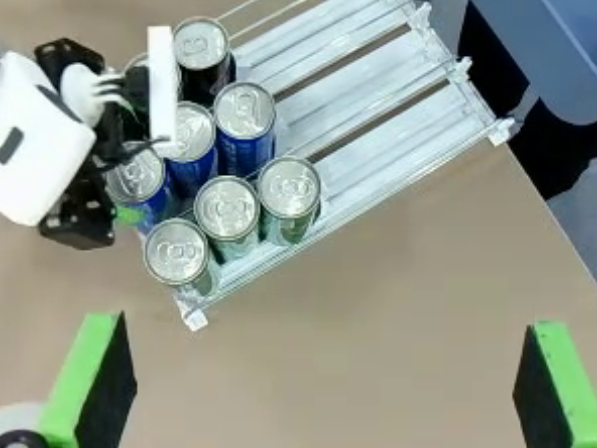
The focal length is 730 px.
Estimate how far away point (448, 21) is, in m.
1.781
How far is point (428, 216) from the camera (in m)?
0.721
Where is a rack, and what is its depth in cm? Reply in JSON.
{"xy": [380, 105], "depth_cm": 74.9}
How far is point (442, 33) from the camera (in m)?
1.771
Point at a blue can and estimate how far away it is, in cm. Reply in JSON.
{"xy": [245, 105], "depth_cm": 59.7}
